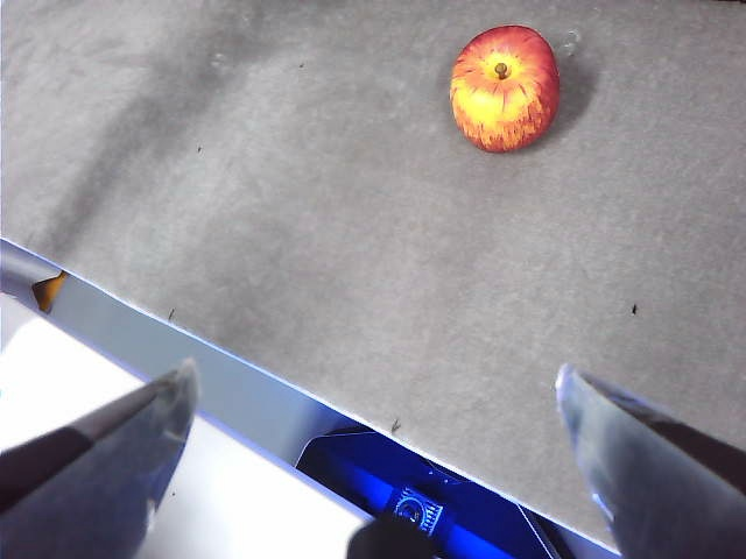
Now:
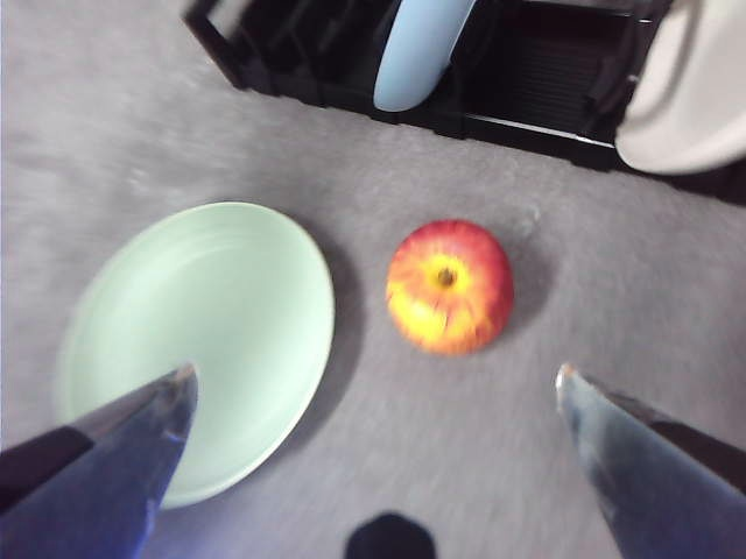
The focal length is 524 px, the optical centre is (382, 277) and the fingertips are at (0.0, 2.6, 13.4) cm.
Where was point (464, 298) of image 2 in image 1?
[518, 83]
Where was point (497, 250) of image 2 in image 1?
[545, 44]
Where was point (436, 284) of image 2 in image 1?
[493, 76]
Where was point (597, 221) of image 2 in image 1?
[632, 36]
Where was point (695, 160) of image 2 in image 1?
out of view
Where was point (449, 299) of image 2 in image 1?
[505, 85]
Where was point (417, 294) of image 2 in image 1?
[477, 85]
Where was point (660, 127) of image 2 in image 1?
out of view
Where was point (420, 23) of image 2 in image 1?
out of view
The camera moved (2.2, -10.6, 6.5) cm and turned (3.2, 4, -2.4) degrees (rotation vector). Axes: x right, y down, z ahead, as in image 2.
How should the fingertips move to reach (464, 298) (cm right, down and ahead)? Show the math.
In image 1: (518, 83)
Lens distortion: small
Corrected for the turn = (518, 83) rotated by (-3.2, -4, 2.4) degrees = (485, 123)
Shift in y = 123 - 298 = -175 px
Pixels from centre = 123 - 277 = -154 px
Depth = (focal length * move down - pixels from centre * move ahead) / shift = (524 * (-10.6) - (-154) * 6.5) / (-175) = (-5554.4 - (-1001)) / (-175) = -4553.4 / (-175) = 26.0 cm
Right of the camera = (x - centre x) * depth / focal length = (464 - 382) * 26.0 / 524 = 4.1 cm
Down from the camera = (y - centre y) * depth / focal length = (298 - 277) * 26.0 / 524 = 1.0 cm
Offset = (right, down, depth) - fingertips = (4.1, 1.0, 26.0) - (0.0, 2.6, 13.4) = (4.1, -1.6, 12.6) cm
Between the fingers? no
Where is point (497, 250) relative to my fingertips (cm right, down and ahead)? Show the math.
In image 1: (545, 44)
Lens distortion: small
Corrected for the turn = (545, 44) rotated by (-3.2, -4, 2.4) degrees = (511, 88)
Shift in y = 88 - 250 = -162 px
Pixels from centre = 88 - 277 = -189 px
Depth = (focal length * move down - pixels from centre * move ahead) / shift = (524 * (-10.6) - (-189) * 6.5) / (-162) = (-5554.4 - (-1228.5)) / (-162) = -4325.9 / (-162) = 26.7 cm
Right of the camera = (x - centre x) * depth / focal length = (497 - 382) * 26.7 / 524 = 5.9 cm
Down from the camera = (y - centre y) * depth / focal length = (250 - 277) * 26.7 / 524 = -1.4 cm
Offset = (right, down, depth) - fingertips = (5.9, -1.4, 26.7) - (0.0, 2.6, 13.4) = (5.9, -4.0, 13.3) cm
Between the fingers? no
